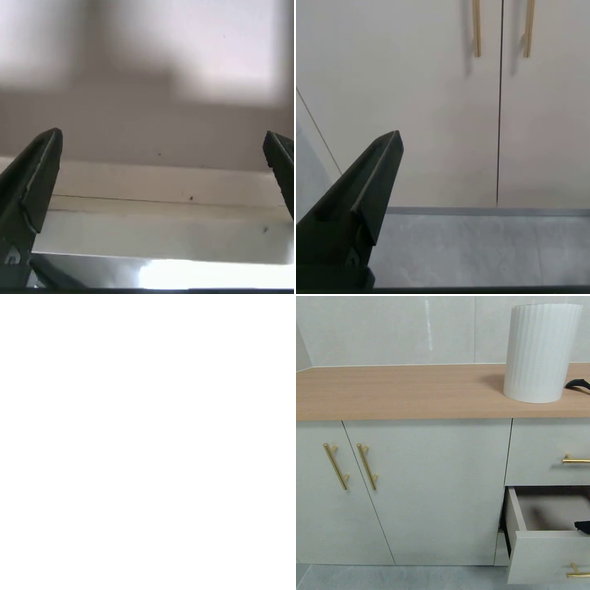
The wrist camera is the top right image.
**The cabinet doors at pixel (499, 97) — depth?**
51.3 cm

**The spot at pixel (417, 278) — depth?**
76.6 cm

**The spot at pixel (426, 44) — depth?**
46.5 cm

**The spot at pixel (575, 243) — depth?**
75.6 cm

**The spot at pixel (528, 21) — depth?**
39.8 cm

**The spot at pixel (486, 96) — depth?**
51.5 cm

